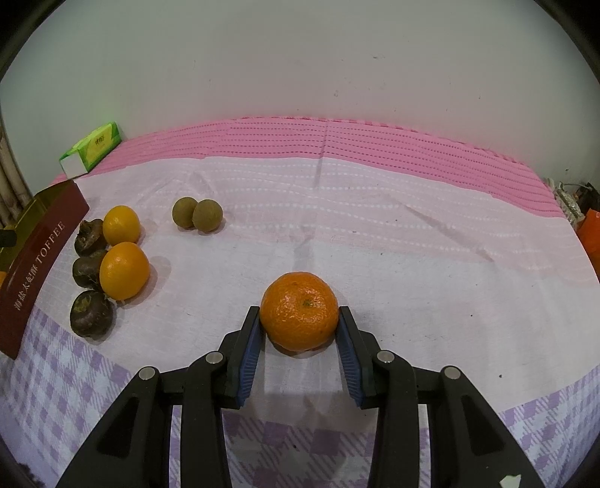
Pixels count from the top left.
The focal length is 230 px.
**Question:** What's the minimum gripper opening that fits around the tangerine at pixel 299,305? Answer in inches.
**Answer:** 1.4

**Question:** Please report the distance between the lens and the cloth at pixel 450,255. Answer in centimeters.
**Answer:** 15.2

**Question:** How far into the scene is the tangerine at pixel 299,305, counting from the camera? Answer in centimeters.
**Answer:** 10.2

